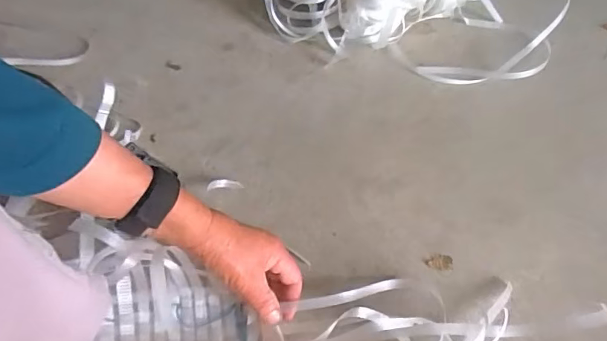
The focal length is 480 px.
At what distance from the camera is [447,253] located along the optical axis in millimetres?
521

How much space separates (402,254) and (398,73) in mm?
298

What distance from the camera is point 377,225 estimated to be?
550mm

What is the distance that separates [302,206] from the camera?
0.566 meters

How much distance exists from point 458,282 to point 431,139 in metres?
0.203

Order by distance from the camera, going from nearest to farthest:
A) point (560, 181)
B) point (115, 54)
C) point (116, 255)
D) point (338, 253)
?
point (116, 255) → point (338, 253) → point (560, 181) → point (115, 54)

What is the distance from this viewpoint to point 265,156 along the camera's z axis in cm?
61.5

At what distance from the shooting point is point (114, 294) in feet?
1.590

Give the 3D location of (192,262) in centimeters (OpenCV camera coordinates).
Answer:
(-10.5, 8.9, 47.0)

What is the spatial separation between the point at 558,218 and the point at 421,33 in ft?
1.210

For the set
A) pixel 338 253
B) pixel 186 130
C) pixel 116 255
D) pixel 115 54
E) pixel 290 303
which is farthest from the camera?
pixel 115 54

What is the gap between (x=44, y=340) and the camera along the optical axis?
267mm

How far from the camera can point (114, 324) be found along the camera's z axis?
48.5 cm

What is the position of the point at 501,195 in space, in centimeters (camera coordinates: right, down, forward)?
(24.6, 3.1, 57.0)

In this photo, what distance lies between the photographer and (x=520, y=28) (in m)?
0.764

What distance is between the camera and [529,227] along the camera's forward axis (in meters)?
0.543

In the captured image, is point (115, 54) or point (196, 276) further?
point (115, 54)

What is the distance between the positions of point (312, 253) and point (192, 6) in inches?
20.19

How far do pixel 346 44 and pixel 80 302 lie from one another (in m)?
0.522

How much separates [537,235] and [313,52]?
0.411m

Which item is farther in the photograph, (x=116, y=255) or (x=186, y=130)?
(x=186, y=130)

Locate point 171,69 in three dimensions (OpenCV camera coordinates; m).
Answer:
(-0.195, -0.152, 0.735)

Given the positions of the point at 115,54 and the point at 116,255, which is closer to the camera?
the point at 116,255
